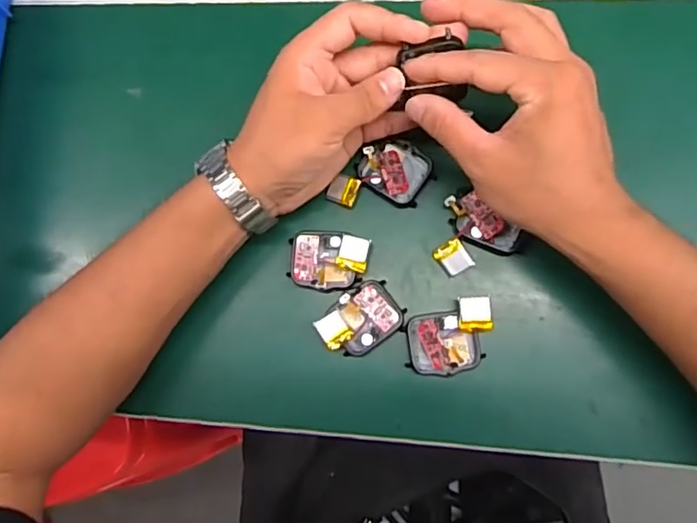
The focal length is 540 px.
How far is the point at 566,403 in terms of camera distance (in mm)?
342

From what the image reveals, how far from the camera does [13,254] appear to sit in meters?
0.406

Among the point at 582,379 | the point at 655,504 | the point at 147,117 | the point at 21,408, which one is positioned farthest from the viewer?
the point at 655,504

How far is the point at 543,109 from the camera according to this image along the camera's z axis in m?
0.264

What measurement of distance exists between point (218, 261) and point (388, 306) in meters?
0.111

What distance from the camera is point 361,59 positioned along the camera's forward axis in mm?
313

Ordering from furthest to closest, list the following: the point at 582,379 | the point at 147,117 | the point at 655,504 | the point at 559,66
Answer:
the point at 655,504
the point at 147,117
the point at 582,379
the point at 559,66

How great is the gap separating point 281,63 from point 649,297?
230 mm

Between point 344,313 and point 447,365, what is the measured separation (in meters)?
0.073

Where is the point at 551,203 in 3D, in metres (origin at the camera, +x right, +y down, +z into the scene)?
(0.103, -0.030, 0.280)

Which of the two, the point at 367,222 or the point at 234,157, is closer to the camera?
the point at 234,157

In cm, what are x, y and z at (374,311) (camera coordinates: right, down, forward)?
(1.7, 3.2, 34.7)

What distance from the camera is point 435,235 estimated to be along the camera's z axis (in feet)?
1.176

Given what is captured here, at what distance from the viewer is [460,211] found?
34.8cm

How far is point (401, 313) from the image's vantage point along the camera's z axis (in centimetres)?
35.0

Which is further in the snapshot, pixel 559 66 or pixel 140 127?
pixel 140 127

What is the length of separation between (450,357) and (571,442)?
8.9 centimetres

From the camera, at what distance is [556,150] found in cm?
27.1

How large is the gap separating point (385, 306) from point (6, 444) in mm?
230

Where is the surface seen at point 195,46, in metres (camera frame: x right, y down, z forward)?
(-0.111, -0.157, 0.393)

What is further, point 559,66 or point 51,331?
point 51,331

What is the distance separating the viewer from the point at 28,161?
396 millimetres

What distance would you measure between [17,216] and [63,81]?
0.348 ft
